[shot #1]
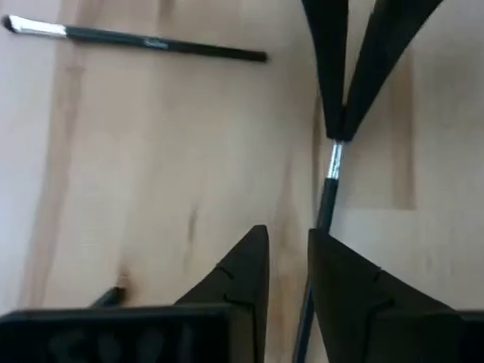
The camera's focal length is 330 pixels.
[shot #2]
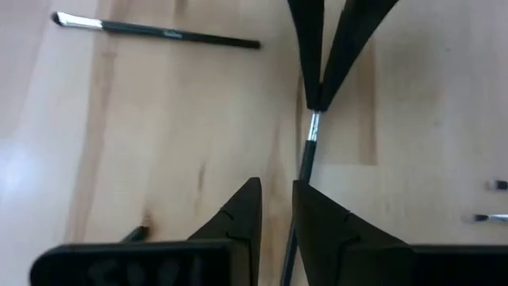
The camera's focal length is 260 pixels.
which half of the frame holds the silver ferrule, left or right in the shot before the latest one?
left

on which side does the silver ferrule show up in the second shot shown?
left

